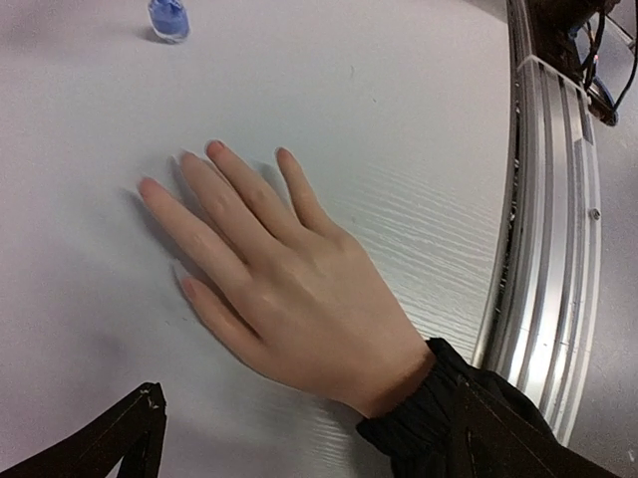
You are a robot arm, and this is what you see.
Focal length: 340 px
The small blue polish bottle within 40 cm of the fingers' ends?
Yes
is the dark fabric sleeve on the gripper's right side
Yes
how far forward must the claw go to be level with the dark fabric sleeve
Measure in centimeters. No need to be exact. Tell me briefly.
Something like 2 cm.
